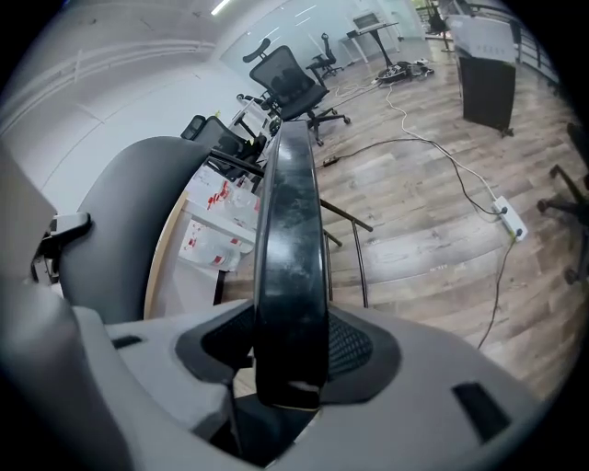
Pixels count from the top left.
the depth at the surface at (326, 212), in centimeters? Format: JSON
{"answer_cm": 95.2}
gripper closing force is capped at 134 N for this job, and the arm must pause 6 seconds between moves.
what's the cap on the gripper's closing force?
134 N
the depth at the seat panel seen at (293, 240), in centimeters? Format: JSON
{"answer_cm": 9.4}
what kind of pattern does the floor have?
it has a wood-grain plank pattern in greyish brown tones.
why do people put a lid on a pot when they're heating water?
the lid traps heat and steam so the water boils faster.
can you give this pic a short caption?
fisheye view of a workspace mid-assembly
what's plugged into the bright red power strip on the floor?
the power strip is actually white, not red, and it has cables running from it.
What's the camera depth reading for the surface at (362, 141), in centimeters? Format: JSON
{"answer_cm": 96.9}
